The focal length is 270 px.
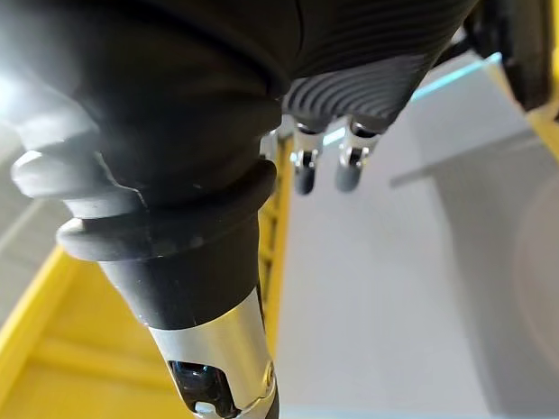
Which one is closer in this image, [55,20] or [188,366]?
[55,20]

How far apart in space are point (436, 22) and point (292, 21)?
1.55 inches

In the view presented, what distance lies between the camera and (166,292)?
72 mm

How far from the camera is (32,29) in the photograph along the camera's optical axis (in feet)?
0.123

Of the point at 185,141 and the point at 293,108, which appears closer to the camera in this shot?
the point at 185,141

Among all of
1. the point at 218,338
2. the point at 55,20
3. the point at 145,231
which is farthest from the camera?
the point at 218,338

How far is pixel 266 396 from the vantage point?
10.4 cm

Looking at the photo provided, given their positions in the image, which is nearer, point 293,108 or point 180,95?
point 180,95

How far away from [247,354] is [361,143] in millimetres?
126

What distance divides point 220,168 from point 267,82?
0.080ft

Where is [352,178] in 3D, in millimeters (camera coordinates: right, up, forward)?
(50, 21, 189)

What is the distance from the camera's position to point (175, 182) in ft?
0.193

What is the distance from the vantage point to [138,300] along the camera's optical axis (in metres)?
0.074

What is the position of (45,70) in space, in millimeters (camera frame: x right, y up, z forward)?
(-35, 21, 41)

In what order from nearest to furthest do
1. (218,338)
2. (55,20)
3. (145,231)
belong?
(55,20) → (145,231) → (218,338)

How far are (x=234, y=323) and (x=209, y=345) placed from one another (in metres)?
0.010

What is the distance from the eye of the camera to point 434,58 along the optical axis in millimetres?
85

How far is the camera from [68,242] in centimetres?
6.1

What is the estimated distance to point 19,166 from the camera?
61mm

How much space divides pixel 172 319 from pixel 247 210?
0.040 m

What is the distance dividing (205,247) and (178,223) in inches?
0.40

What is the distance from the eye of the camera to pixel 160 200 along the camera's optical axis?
2.37 inches

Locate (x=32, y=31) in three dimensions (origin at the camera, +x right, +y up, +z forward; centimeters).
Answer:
(-3.4, 2.5, 3.8)
